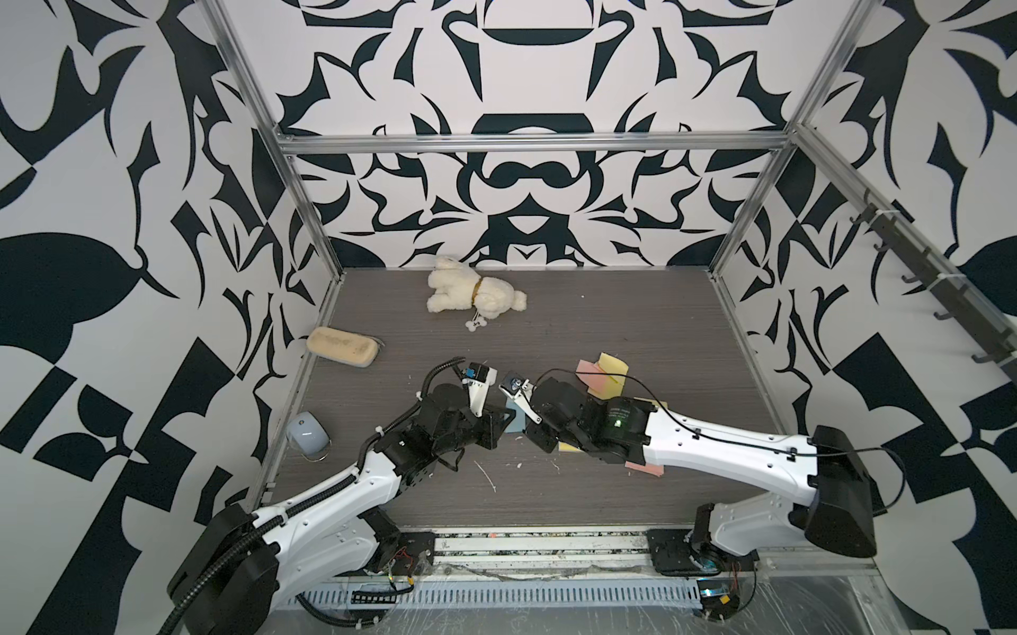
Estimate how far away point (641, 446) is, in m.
0.51
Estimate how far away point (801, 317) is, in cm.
91.7
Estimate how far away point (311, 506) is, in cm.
47.1
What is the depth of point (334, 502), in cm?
49.1
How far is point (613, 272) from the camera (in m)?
1.23
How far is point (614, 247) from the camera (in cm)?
121.9
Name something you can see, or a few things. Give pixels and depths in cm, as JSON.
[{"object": "cream plush teddy bear", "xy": [452, 282], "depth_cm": 105.4}, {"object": "beige oval sponge", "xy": [335, 344], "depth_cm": 99.7}]
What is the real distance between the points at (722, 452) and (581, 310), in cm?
69.6
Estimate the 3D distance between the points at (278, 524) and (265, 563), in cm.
4.2
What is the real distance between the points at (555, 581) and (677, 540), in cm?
24.5
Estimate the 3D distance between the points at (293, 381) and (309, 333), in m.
0.14
